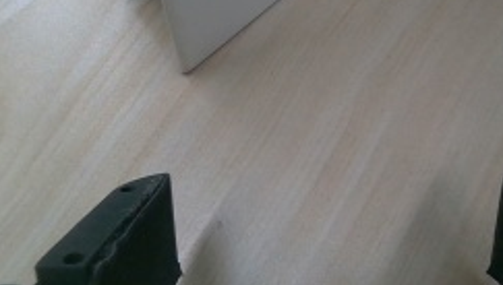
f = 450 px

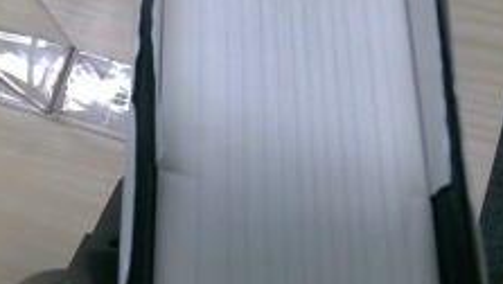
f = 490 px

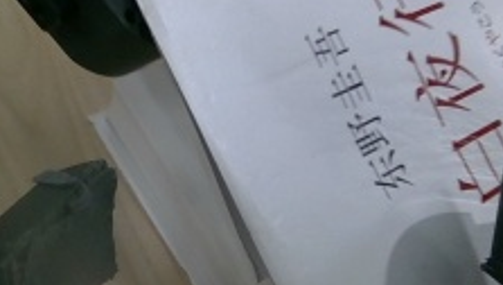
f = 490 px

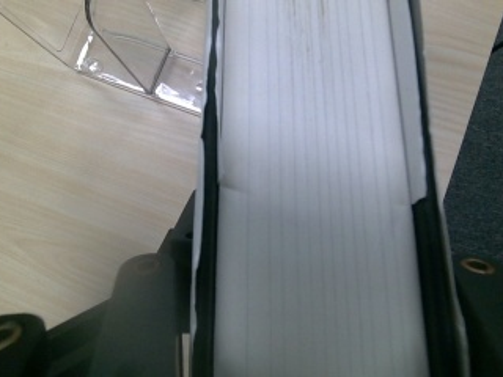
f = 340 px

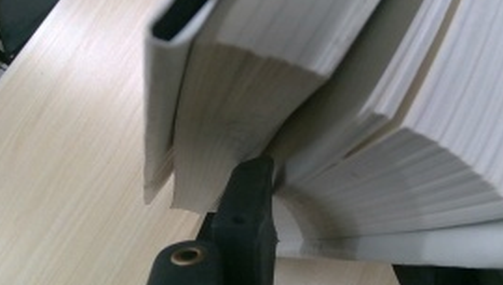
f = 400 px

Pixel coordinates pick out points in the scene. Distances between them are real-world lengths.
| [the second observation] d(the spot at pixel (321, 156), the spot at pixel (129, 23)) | 26.4 centimetres |
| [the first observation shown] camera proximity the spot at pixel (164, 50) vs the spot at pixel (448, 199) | the spot at pixel (448, 199) |
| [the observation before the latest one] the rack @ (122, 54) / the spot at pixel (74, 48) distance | 4.4 centimetres |
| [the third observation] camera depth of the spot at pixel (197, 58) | 9.6 centimetres |
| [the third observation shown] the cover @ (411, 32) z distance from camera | 11.1 centimetres |
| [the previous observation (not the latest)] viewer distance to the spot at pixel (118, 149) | 30.3 centimetres |
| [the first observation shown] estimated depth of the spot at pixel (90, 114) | 13.9 centimetres |
